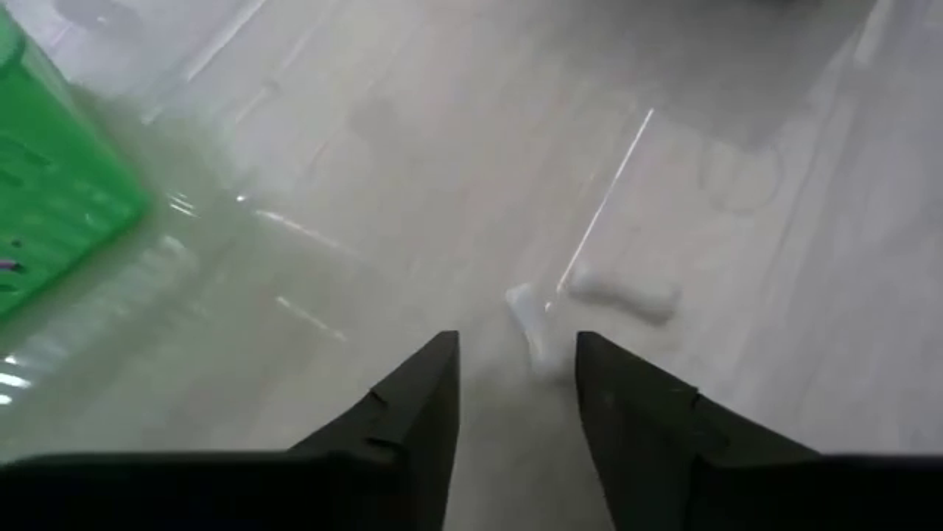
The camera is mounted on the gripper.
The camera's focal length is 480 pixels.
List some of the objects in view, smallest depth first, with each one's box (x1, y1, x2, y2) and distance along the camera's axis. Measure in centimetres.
- small white plastic piece: [505, 283, 572, 382], 11.2 cm
- small white plastic piece: [567, 264, 682, 324], 11.4 cm
- clear plastic sheet: [0, 0, 943, 530], 12.2 cm
- green plastic basket: [0, 6, 149, 320], 12.2 cm

